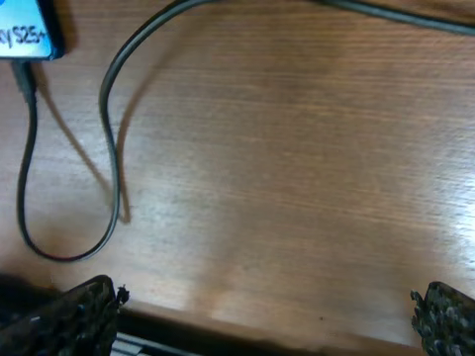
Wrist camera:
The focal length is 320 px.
pre-approach fingertip alignment for the phone = 15cm left, 7cm up
the phone depth value = 18cm
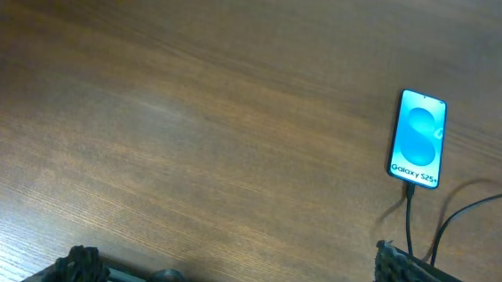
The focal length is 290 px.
the phone depth value = 43cm
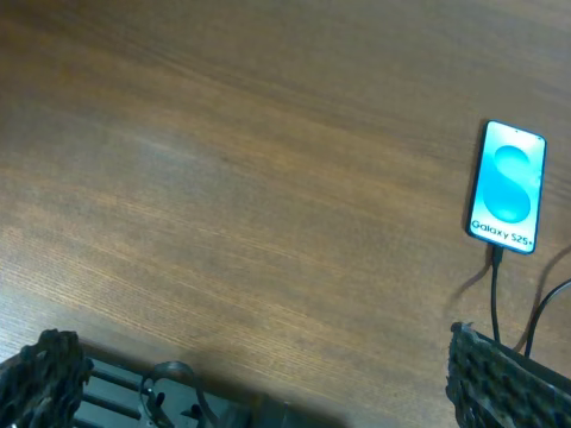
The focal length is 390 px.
the phone depth value = 43cm
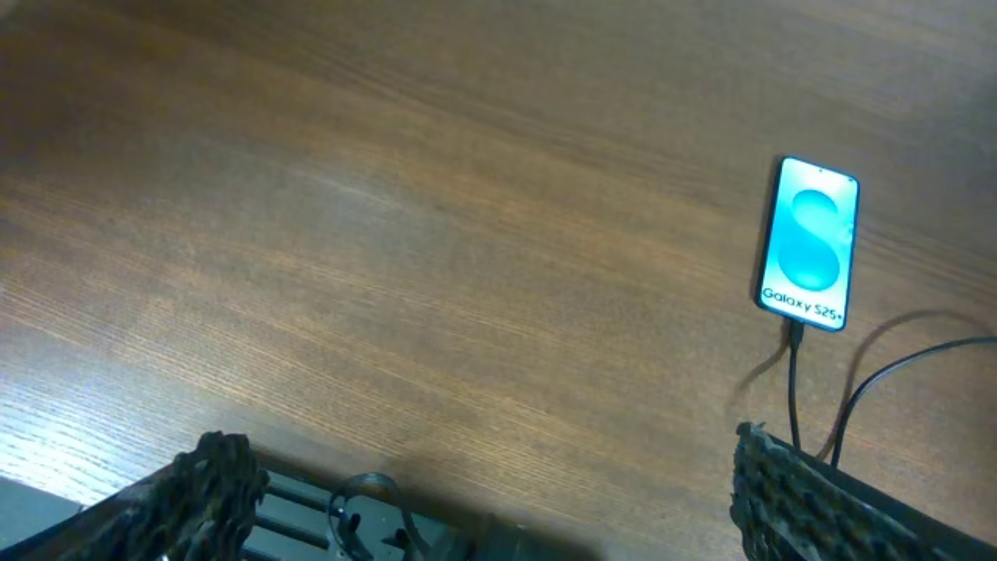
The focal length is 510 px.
the phone depth value = 43cm
